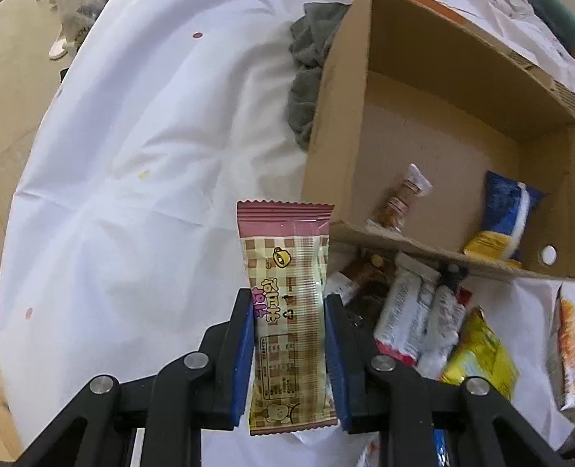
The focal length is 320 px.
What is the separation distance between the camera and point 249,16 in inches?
12.40

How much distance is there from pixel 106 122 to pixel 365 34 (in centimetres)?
22.0

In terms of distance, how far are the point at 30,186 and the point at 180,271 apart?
0.503 ft

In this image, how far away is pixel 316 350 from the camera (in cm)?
11.1

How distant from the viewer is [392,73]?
0.889ft

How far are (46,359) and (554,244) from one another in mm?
472

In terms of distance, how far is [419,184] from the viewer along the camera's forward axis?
267 millimetres

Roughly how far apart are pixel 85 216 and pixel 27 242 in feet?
0.188

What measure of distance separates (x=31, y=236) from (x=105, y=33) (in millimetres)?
205

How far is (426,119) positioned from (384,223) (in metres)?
0.125

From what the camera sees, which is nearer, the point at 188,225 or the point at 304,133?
the point at 188,225

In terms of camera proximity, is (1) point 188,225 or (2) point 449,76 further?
(2) point 449,76

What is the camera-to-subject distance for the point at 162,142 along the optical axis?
240mm

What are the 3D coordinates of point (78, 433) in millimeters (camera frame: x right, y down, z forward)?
(-49, 48, 51)

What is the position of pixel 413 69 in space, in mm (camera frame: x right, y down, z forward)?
(121, -156, 257)

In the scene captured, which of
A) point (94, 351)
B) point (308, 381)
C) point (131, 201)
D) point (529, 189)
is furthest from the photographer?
point (529, 189)

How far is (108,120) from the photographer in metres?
0.233

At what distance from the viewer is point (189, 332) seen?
198 millimetres

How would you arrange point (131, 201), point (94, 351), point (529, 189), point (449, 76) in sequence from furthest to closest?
point (529, 189) → point (449, 76) → point (131, 201) → point (94, 351)

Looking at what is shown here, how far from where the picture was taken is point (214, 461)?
165 mm

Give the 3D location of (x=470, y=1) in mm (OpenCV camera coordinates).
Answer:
(492, -614, 567)

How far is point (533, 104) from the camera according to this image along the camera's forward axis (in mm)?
236

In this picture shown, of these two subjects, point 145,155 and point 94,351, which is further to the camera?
point 145,155
